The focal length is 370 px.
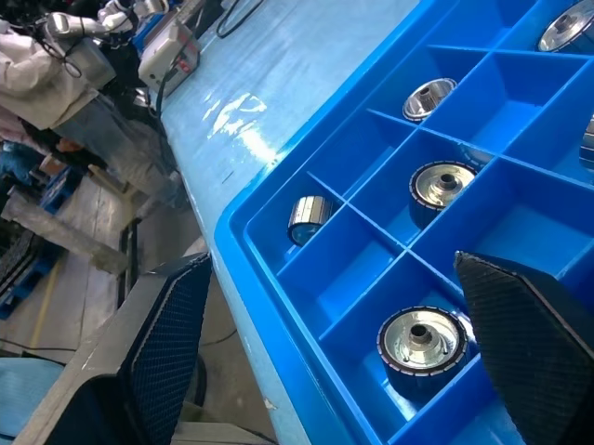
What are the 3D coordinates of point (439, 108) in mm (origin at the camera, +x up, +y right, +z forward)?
(61, 75, 195)

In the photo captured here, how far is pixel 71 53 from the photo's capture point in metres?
1.11

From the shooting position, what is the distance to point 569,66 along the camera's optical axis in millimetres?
162

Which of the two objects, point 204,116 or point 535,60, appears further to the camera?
point 204,116

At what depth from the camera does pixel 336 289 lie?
8.23 inches

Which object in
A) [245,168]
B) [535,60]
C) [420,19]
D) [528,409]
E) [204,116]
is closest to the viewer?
[528,409]

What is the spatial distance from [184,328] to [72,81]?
1.34 m

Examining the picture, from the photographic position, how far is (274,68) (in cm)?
46.0

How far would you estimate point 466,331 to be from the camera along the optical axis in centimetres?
14.6

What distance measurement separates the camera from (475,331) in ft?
0.31

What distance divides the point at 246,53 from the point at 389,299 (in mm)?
509

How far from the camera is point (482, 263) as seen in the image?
0.09m

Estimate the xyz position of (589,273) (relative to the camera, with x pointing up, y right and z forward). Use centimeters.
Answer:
(-1.7, 9.7, 12.2)

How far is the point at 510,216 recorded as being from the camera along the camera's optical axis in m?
0.17

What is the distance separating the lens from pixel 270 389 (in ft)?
0.65

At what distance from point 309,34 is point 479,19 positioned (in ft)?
0.86

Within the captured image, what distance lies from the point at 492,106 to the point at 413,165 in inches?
2.28

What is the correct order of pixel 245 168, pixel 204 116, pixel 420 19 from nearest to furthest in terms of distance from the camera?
pixel 420 19 < pixel 245 168 < pixel 204 116

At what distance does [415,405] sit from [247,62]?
1.662 feet

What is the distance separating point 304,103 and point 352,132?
14.5cm

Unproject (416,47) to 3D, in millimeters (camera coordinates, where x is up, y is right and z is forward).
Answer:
(109, 74, 228)

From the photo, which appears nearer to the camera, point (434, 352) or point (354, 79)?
point (434, 352)

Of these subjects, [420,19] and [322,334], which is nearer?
[322,334]
